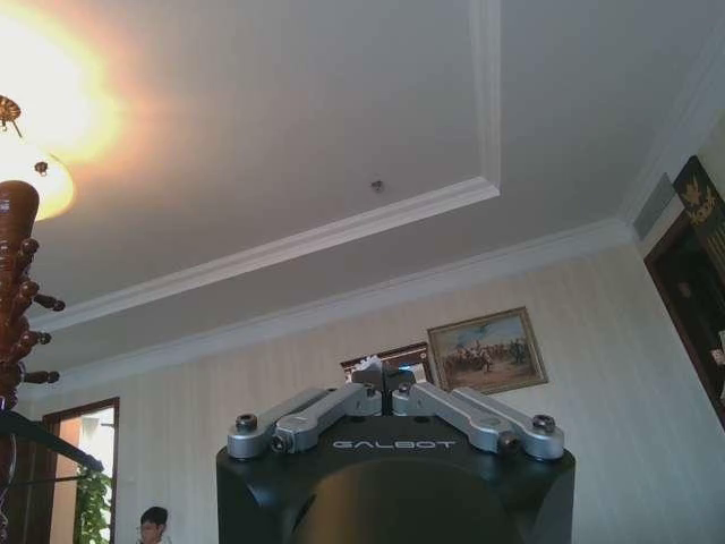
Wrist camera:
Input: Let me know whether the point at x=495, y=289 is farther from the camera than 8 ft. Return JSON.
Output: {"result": true}
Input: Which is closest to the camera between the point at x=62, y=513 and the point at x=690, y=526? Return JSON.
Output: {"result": "point at x=690, y=526"}
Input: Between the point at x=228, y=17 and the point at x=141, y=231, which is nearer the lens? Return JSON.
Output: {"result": "point at x=228, y=17"}
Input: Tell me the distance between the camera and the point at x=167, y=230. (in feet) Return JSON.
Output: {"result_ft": 9}
